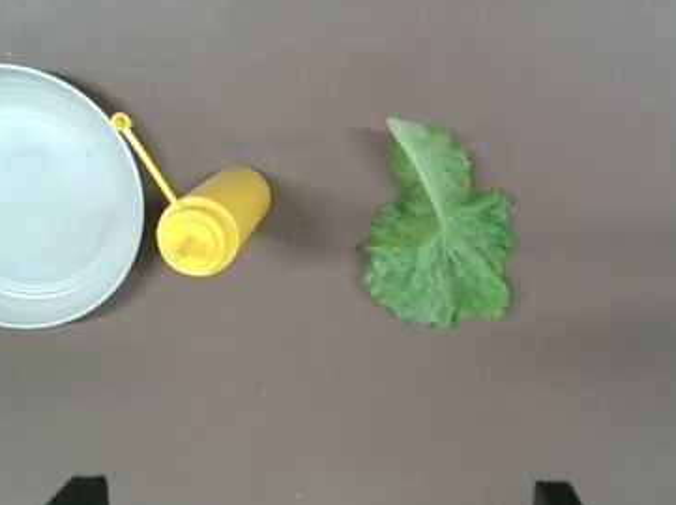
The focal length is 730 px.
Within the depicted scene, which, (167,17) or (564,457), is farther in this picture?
(564,457)

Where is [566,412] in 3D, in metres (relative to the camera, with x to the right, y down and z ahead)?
(0.186, 0.130, 0.582)

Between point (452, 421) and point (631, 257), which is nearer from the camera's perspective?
point (631, 257)

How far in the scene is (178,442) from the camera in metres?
0.610

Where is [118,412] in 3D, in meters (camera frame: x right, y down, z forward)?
(-0.179, 0.131, 0.607)

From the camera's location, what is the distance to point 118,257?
554mm

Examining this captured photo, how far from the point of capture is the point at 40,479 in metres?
0.626

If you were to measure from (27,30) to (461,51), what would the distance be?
0.319 m

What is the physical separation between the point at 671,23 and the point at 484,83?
0.463 feet

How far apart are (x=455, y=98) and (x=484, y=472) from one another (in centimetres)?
30.7

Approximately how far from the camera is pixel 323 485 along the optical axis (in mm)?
612

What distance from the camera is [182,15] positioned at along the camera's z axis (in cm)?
52.7

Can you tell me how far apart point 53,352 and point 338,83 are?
315 mm

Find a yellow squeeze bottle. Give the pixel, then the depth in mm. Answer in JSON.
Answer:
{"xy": [212, 223], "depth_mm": 411}

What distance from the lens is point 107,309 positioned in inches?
23.06

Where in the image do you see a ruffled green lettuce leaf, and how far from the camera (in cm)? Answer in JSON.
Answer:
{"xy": [440, 242], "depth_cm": 53.5}

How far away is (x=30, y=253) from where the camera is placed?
57.1 cm

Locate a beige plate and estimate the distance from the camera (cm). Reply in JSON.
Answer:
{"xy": [8, 195], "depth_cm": 56.3}

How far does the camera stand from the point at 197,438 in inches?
23.96

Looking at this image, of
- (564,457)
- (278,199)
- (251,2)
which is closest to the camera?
(251,2)
